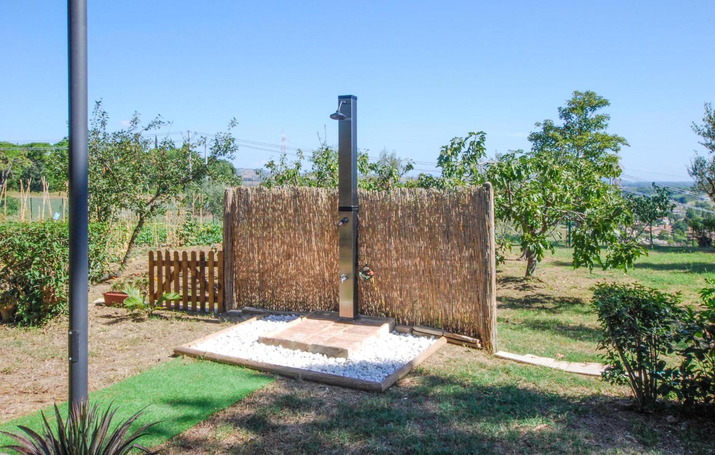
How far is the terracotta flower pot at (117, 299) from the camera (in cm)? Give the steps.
Edges: (103, 299), (128, 295)
Physical size ≈ 38.1 cm
Size in the image = sqrt((128 - 103)^2 + (299 - 295)^2) = 25 px
Focal length ≈ 510 px
Depth = focal length * physical size / size in the image = 510 * 38.1 / 25 = 777.2 cm
